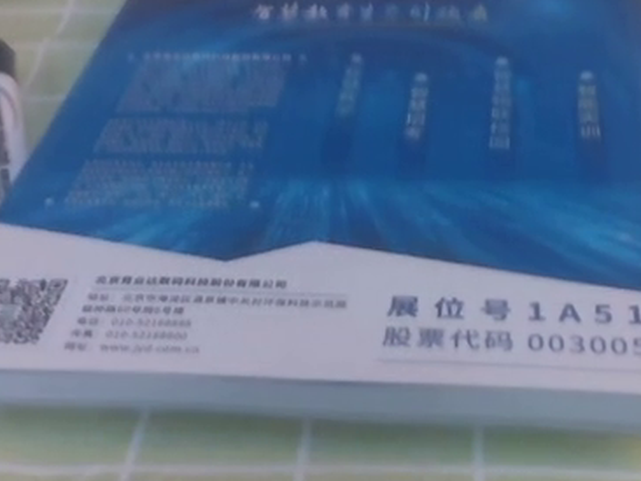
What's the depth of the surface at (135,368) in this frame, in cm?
Somewhere near 28.0 cm.
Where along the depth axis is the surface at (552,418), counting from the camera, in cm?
About 26.7 cm from the camera.
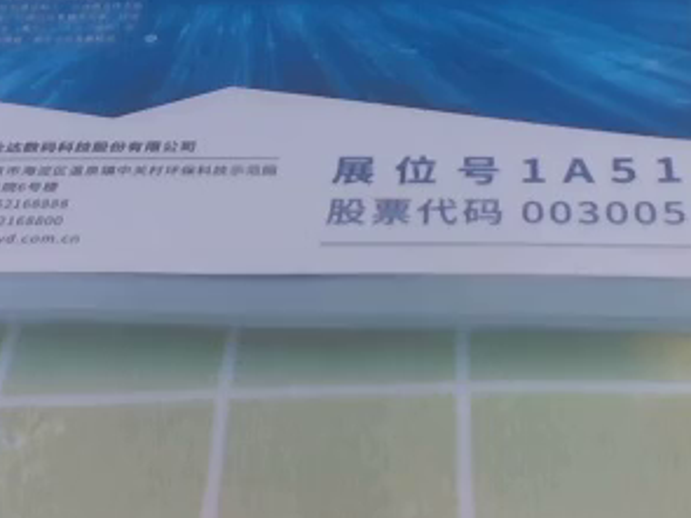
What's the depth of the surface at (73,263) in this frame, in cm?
Somewhere near 27.5 cm.
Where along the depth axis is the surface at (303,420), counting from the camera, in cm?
About 27.9 cm from the camera.
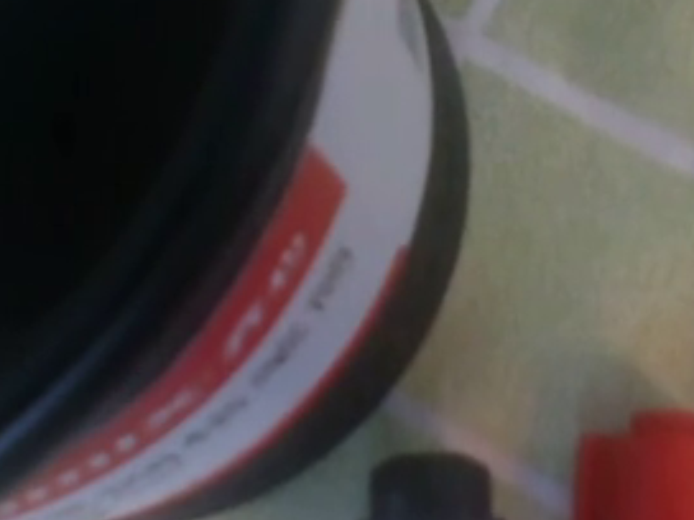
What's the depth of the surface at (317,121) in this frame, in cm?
Somewhere near 10.4 cm.
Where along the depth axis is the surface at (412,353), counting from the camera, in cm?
About 17.3 cm from the camera.
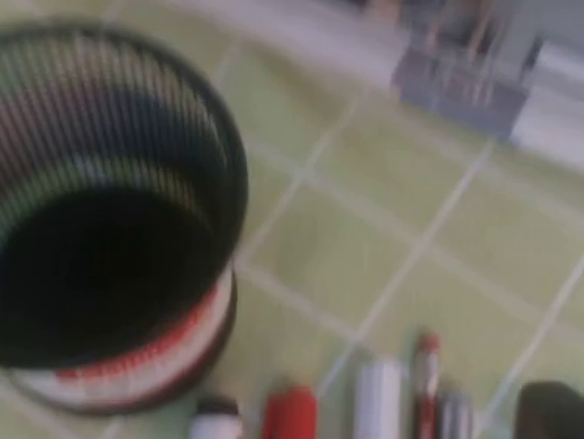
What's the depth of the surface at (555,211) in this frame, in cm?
Somewhere near 33.4 cm.
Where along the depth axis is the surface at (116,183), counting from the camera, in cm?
About 30.8 cm from the camera.
